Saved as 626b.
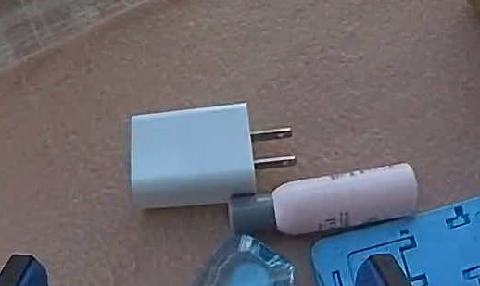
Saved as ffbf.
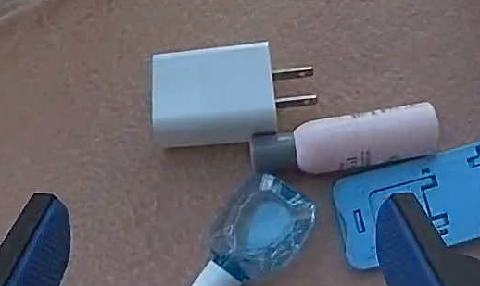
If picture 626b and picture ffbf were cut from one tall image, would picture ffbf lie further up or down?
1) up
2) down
2)
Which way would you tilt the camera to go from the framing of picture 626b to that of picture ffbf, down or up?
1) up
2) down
2)
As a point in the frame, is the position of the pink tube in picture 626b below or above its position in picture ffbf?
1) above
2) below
2)
